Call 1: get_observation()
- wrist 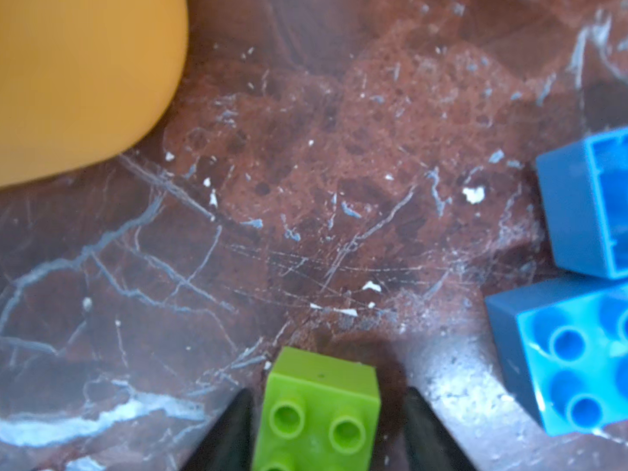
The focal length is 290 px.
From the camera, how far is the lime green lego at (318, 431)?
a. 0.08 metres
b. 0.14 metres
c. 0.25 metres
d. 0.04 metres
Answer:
a
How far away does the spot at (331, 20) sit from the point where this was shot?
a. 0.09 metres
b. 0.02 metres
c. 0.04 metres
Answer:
a
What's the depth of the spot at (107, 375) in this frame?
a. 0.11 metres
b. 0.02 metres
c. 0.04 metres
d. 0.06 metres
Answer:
a
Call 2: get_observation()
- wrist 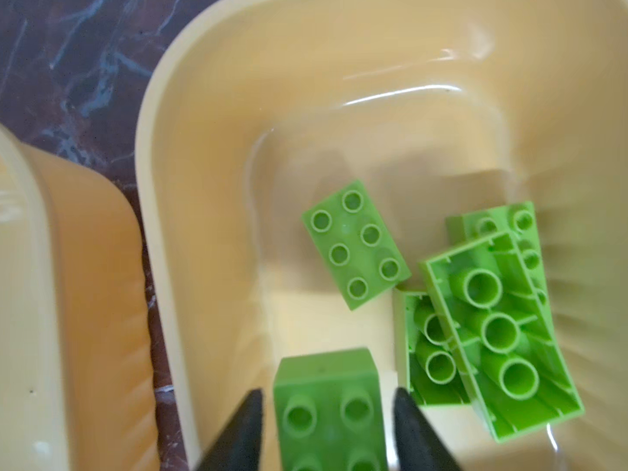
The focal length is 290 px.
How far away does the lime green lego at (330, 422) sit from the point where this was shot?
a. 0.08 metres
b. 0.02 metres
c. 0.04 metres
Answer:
a
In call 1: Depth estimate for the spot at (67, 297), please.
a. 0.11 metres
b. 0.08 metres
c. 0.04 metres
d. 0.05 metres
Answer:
a
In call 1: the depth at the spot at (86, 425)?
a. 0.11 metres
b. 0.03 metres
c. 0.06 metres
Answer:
a
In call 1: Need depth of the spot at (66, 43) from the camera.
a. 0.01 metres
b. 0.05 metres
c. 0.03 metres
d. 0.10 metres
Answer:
d
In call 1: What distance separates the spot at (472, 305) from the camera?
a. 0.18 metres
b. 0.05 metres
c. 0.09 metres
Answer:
c
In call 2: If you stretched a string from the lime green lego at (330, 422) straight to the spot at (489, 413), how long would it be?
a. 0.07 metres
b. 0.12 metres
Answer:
a
